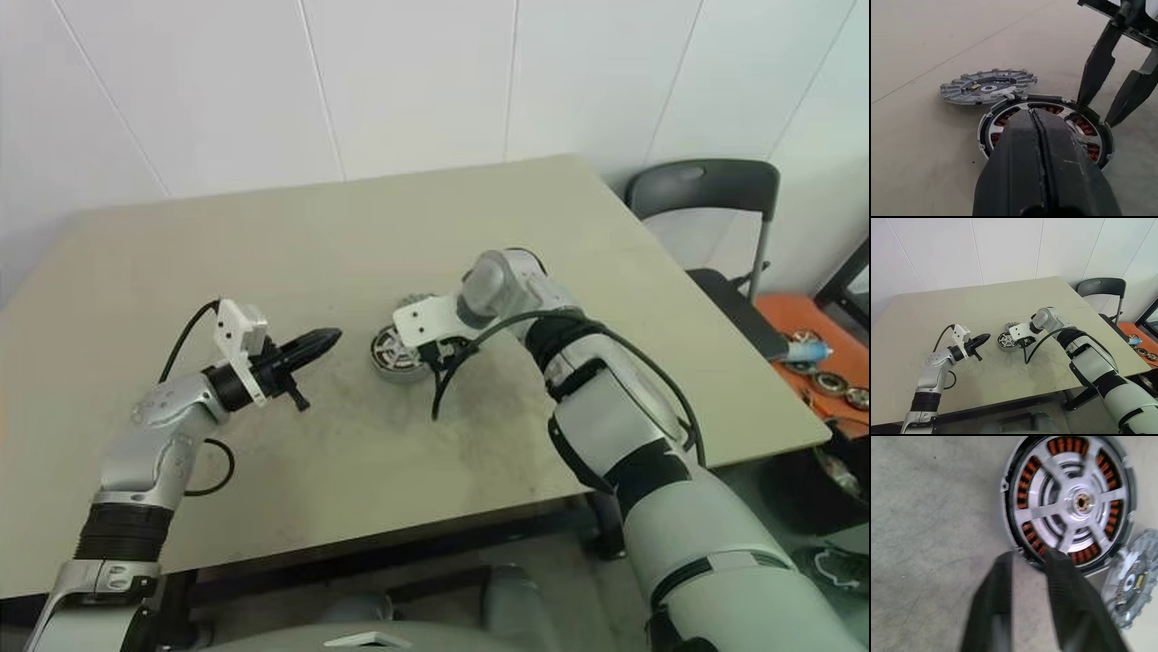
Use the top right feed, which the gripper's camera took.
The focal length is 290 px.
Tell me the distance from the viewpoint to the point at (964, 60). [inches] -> 13.4
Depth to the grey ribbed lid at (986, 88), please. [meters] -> 0.271
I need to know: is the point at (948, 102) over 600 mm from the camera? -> No.
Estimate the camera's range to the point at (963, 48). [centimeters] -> 36.6
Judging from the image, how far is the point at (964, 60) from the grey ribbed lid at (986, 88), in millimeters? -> 86
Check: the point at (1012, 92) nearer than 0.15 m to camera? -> No.
